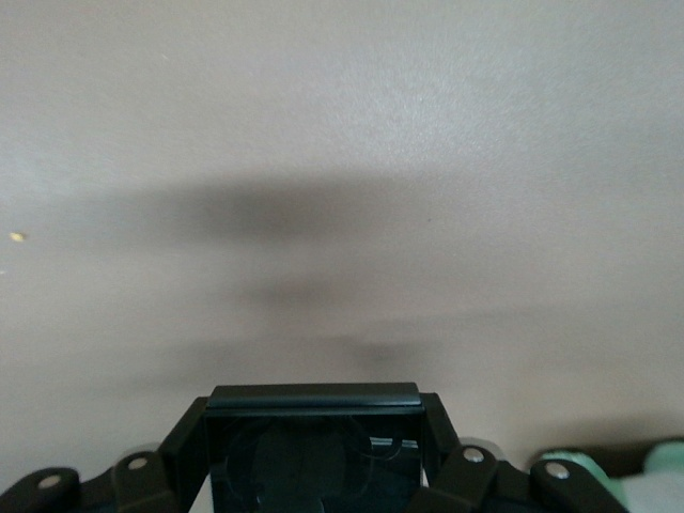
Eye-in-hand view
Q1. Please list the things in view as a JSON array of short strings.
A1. ["pale greyish-beige surface", "black bracket with round metal fasteners", "dark glossy rectangular panel", "mint-green and white object", "small yellow speck"]

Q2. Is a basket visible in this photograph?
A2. No, there is no basket.

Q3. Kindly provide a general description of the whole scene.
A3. The view shows a mostly bare, slightly shiny greyish-beige surface with soft shadows across it and a small yellow speck near the left edge. Along the bottom is a black mechanical assembly with round metal fasteners and a dark, reflective rectangular panel at its centre. Part of a mint-green and white object appears in the lower right corner.

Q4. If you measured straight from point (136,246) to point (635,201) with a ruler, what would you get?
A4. Roughly 235 millimetres.

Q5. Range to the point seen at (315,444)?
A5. It's about 135 millimetres away.

